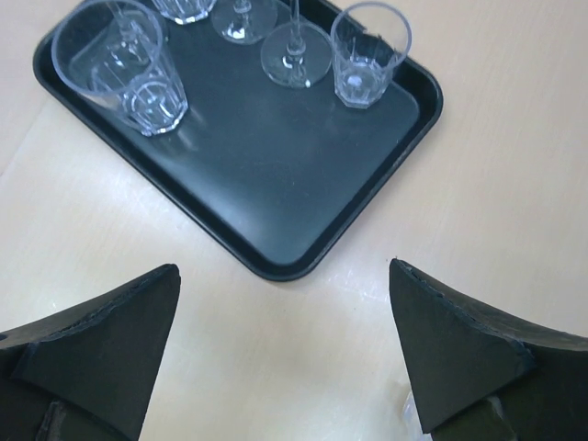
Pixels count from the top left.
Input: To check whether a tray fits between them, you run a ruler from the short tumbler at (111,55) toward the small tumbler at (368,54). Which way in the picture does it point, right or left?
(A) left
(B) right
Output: B
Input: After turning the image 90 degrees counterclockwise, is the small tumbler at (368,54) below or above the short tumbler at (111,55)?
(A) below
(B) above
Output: B
